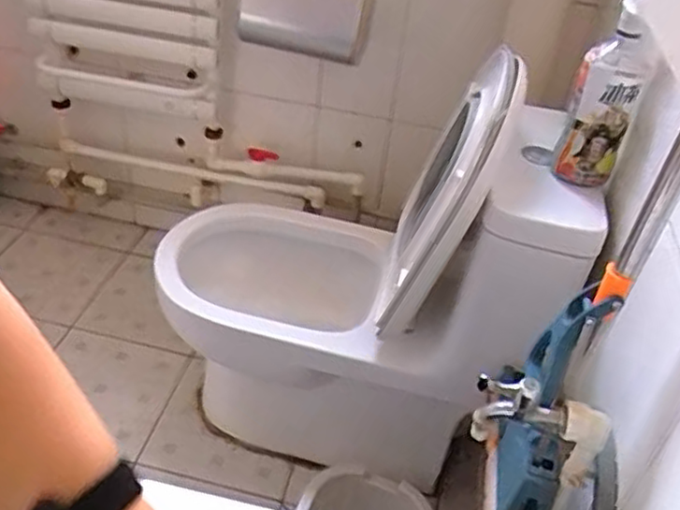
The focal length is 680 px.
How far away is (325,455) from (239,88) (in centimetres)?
95.2

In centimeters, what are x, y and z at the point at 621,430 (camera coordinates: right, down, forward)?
(31.5, 19.7, 76.0)

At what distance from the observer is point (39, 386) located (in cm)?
31.2

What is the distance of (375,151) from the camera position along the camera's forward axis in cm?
177.0

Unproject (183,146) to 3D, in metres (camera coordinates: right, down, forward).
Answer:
(-0.419, -0.291, 1.830)

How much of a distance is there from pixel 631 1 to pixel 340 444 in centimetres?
96.7

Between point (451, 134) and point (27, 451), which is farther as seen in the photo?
point (451, 134)

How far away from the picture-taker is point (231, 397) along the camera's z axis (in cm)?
150.7

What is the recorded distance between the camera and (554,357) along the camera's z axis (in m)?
0.769

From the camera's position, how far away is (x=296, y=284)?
149.0cm

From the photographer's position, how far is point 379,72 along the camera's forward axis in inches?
66.54

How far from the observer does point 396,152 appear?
1.851 metres

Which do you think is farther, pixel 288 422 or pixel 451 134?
pixel 288 422

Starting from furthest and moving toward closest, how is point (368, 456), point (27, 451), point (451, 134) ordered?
point (368, 456), point (451, 134), point (27, 451)

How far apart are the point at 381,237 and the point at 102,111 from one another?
2.809 feet

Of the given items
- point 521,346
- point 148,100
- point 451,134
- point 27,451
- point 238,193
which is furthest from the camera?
point 238,193

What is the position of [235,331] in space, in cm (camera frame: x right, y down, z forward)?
(-18.2, 13.4, 118.9)

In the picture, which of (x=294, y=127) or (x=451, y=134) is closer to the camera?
(x=451, y=134)

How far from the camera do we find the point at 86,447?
0.320 meters

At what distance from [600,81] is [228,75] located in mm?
1086

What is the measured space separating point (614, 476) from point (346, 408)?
71.4cm

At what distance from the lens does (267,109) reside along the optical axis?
5.904 feet

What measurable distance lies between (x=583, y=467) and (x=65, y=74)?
148.8cm
